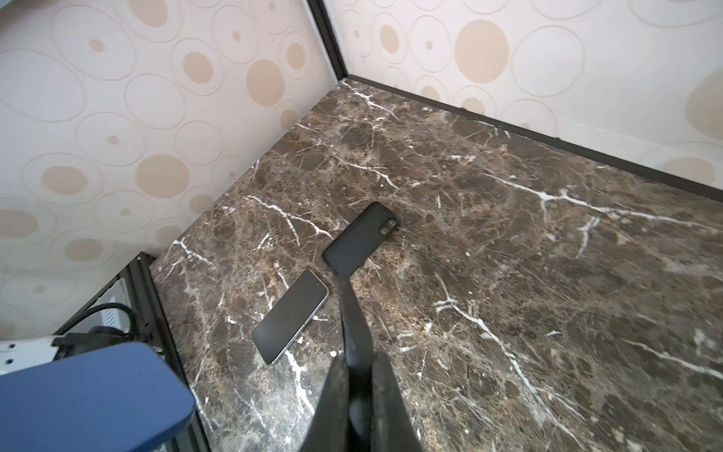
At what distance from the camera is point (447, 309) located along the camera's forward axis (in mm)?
366

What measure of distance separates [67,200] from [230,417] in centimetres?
52.8

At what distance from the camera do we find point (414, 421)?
0.32 m

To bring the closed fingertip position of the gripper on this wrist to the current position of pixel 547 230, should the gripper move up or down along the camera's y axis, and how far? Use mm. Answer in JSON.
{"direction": "up", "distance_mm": 41}

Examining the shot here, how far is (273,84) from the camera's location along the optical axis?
68.6cm

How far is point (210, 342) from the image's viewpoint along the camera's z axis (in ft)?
1.52

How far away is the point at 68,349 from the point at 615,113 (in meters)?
0.86

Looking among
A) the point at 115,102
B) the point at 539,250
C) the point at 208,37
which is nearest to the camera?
the point at 539,250

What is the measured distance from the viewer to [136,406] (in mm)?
122

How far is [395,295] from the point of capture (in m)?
0.40

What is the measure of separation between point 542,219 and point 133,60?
0.78 m

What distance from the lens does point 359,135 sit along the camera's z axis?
23.80 inches

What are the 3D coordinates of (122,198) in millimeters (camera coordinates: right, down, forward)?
(-544, -53, 576)

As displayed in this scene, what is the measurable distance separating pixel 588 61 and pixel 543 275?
296mm

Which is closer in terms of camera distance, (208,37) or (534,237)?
(534,237)

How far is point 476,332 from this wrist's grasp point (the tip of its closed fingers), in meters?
0.30

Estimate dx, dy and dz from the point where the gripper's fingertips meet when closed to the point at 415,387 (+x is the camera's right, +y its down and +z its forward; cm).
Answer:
(7.2, 15.1, 24.0)

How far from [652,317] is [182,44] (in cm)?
87.5

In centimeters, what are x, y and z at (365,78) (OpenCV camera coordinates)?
(1.3, -39.1, 73.0)

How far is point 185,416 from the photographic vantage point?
0.13 m

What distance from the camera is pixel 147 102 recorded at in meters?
0.53

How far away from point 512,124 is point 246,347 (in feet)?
2.09

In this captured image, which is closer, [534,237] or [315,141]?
[534,237]

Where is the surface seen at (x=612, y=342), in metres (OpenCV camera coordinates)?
(0.293, 0.130, 0.295)

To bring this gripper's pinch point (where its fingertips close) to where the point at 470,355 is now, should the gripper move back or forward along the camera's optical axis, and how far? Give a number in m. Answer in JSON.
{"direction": "forward", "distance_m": 0.237}

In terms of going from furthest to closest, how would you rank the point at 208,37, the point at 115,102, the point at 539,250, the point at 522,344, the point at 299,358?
the point at 208,37
the point at 115,102
the point at 299,358
the point at 539,250
the point at 522,344
